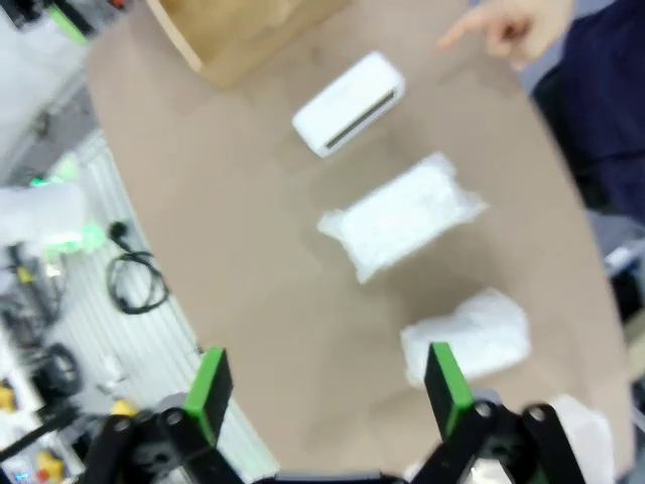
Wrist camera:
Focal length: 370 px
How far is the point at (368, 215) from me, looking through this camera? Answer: about 41.9 centimetres
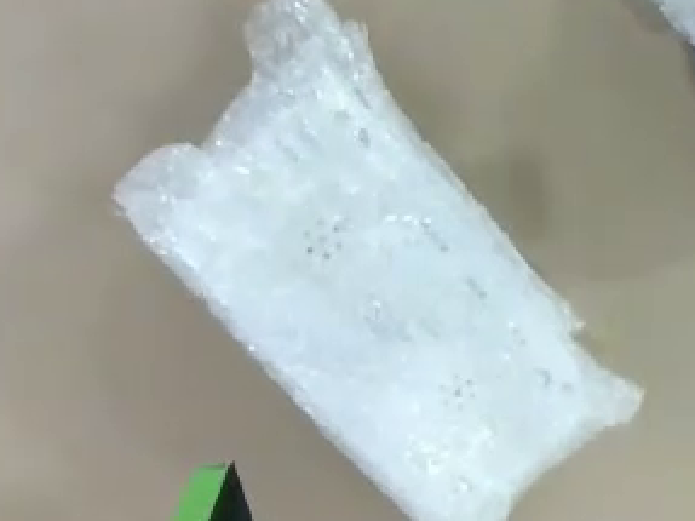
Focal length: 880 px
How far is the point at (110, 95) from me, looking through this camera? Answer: about 29.3 centimetres
